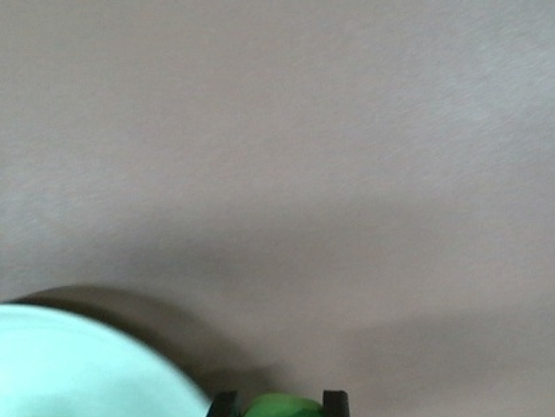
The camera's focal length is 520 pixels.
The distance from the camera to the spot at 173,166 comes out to 21.6 centimeters.
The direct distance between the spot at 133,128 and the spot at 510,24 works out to 15.4 centimeters.
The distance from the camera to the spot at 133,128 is 21.8 centimeters.
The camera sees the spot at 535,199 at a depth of 19.3 centimeters.
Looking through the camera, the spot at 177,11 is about 21.2 centimeters away.
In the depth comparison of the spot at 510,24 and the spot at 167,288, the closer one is the spot at 510,24.
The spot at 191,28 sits 21.1 centimeters from the camera.
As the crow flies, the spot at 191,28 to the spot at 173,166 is 5.5 centimeters.
